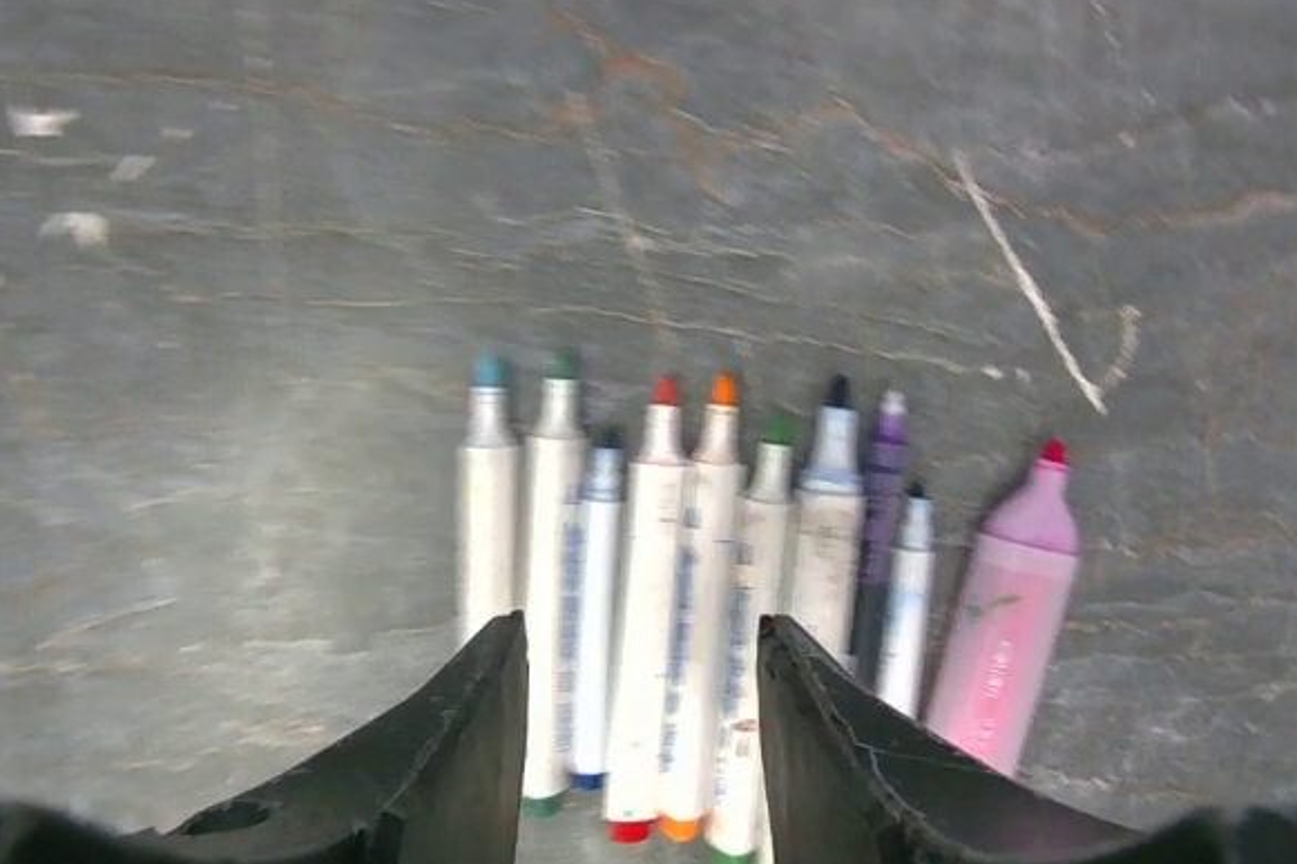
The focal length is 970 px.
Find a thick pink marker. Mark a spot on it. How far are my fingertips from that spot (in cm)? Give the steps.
Where the fingertips would meet: at (643, 634), depth ≈ 15.0 cm
Thick pink marker: at (1007, 624), depth ≈ 22.3 cm
Ahead = object depth - fingertip depth = 22.3 - 15.0 = 7.3 cm
Right of the fingertips ≈ 8.3 cm
Down from the fingertips ≈ 0.6 cm
Total distance = √(ahead² + right² + down²) = √(7.3² + 8.3² + 0.6²) = 11.1 cm
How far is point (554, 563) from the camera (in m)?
0.225
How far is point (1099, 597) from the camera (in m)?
0.237
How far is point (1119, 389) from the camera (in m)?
0.229
